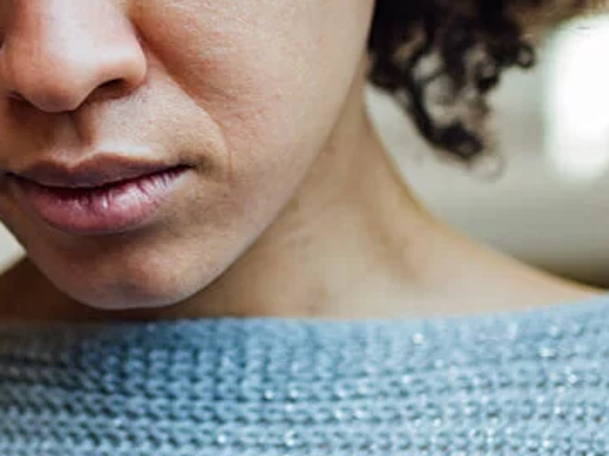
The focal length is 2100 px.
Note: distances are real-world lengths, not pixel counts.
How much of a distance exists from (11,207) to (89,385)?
0.50 feet

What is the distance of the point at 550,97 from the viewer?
2013 mm

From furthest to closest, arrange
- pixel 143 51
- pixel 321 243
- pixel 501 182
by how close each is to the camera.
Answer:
pixel 501 182 > pixel 321 243 > pixel 143 51

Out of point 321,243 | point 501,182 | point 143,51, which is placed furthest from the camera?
point 501,182

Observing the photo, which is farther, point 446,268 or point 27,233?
point 446,268

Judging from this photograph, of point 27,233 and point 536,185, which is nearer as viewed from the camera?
point 27,233

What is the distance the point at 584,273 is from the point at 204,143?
1.32 meters

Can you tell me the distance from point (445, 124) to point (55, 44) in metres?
0.40

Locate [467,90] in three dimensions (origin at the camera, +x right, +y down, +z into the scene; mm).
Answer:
(81, -70, 1091)

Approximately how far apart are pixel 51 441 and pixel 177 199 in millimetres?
191

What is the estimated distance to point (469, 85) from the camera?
1.07m

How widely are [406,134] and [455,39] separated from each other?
0.77ft

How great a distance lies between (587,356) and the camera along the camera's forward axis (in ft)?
2.96

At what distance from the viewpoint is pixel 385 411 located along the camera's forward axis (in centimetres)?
90

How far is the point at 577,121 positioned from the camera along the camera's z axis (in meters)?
2.01

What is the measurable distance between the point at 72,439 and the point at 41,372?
37 mm

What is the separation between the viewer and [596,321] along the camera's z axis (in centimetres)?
92

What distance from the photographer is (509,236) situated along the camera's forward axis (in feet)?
6.71

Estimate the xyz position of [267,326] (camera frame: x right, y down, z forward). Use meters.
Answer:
(-0.02, 0.04, 0.92)

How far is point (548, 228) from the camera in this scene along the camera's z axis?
6.67 feet

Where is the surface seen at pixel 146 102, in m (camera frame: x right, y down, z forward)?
(-0.06, -0.05, 0.76)

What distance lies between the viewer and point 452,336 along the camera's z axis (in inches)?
36.2

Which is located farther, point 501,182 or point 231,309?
point 501,182
